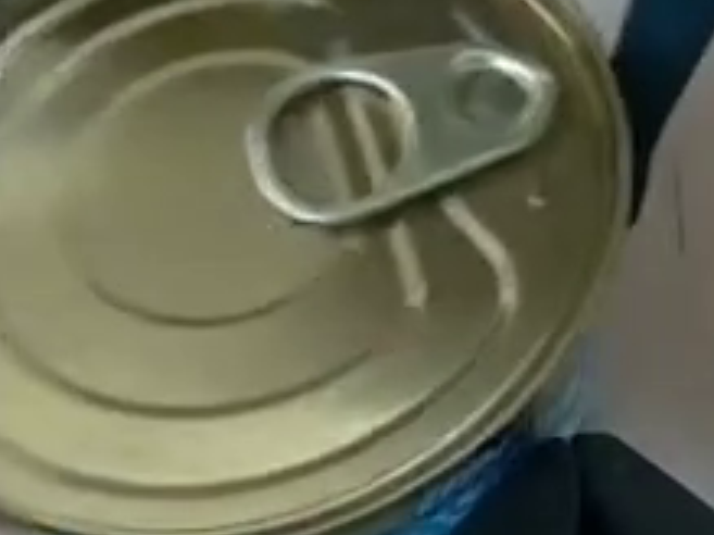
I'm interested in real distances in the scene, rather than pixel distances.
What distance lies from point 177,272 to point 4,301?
0.017 m

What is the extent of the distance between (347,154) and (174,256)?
0.066ft

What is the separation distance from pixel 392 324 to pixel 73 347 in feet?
0.101

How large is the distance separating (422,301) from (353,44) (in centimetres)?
3.1

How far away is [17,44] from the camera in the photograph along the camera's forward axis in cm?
11.9

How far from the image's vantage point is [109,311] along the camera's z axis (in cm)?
10.5

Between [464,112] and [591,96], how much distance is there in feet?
0.044

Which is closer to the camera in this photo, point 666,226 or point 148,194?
point 148,194

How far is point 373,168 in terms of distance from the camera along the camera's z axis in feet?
0.356

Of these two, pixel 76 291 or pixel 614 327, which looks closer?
pixel 76 291

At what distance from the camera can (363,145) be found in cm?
11.0

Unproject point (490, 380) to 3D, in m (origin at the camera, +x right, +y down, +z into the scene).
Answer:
(0.012, 0.010, 0.096)

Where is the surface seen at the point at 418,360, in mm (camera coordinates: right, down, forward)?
(6, 9, 99)

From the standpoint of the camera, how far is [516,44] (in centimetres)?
11.2

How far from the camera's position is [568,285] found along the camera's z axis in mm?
100

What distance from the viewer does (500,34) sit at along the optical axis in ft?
0.371

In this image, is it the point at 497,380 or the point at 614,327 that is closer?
the point at 497,380

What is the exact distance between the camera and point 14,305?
0.108 meters

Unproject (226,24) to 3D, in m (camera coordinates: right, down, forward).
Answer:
(-0.014, -0.026, 0.118)

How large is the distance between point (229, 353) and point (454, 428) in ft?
0.074

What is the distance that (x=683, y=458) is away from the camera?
127 millimetres
